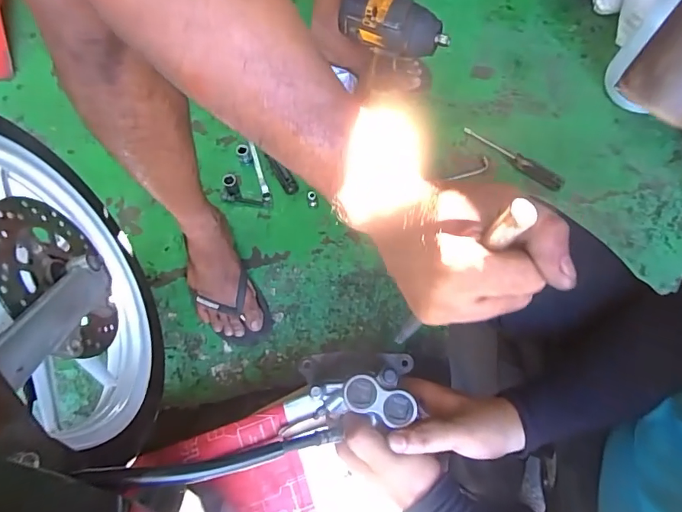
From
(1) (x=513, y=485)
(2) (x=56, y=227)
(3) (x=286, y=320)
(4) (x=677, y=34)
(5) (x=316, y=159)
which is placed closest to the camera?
(4) (x=677, y=34)

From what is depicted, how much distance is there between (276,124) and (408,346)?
63.8cm

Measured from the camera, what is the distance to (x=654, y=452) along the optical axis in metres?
0.40

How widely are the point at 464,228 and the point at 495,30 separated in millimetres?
1010

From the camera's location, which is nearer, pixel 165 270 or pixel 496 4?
pixel 165 270

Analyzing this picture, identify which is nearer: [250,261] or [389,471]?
[389,471]

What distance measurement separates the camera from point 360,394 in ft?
1.27

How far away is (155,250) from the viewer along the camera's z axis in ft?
2.74

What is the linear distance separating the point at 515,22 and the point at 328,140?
1.03 meters

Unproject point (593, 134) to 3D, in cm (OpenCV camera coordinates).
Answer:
(54.9, -26.5, 93.5)

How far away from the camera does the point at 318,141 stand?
0.855 ft

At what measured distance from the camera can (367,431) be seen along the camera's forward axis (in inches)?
14.47

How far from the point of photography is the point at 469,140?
35.53 inches

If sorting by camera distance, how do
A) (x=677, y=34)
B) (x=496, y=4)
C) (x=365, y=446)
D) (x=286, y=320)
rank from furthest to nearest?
(x=496, y=4) > (x=286, y=320) > (x=365, y=446) > (x=677, y=34)

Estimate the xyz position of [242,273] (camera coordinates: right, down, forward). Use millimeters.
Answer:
(-171, 32, 768)

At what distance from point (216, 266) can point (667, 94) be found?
690 mm

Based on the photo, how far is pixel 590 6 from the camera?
3.489 ft

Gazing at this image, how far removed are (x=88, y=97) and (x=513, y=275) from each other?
46.3cm

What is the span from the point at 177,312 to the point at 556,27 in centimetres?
107.7

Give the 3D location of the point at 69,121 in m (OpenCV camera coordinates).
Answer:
(-0.557, -0.277, 0.920)

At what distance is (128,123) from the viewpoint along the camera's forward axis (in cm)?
49.0

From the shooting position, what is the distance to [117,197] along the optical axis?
867 millimetres

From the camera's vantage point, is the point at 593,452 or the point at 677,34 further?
the point at 593,452
